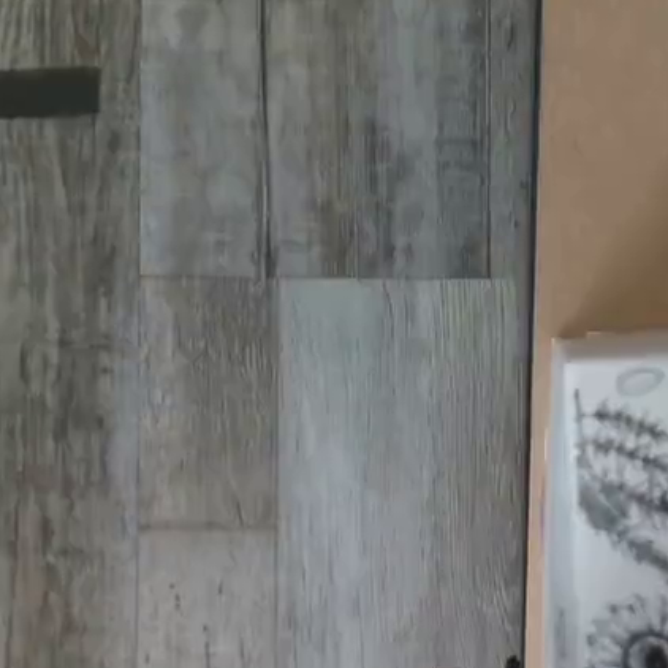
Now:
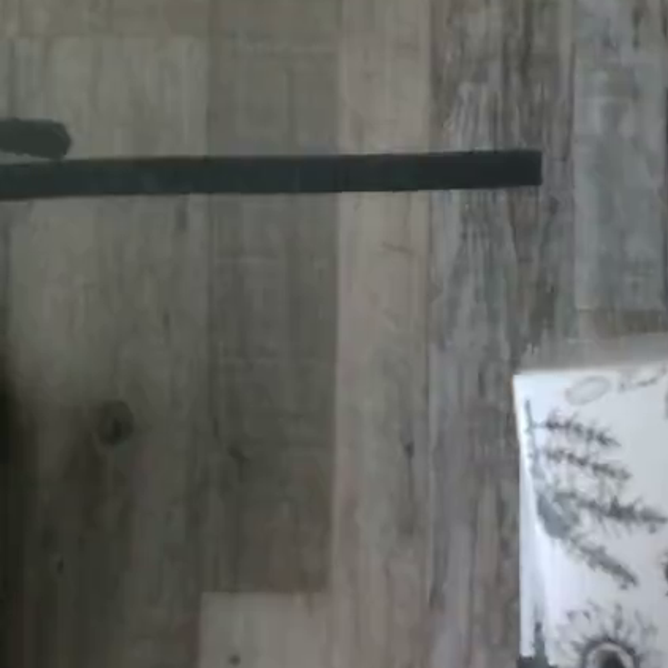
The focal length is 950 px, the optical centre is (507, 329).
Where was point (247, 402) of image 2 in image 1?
out of view
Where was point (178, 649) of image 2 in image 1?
out of view
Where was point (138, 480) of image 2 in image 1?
out of view
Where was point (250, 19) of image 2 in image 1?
out of view
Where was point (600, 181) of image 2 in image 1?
[175, 108]
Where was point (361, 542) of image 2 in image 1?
out of view
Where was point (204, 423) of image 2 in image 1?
out of view
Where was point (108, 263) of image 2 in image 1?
out of view
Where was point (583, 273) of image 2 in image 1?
[153, 227]
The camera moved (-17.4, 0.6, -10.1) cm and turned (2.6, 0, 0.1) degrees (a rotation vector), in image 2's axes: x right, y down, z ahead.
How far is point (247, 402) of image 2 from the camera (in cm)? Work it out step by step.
In image 1: out of view, so can't triangulate
Depth by eye: about 47.5 cm
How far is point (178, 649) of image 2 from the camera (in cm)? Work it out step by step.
In image 1: out of view, so can't triangulate
Depth by eye: about 46.9 cm
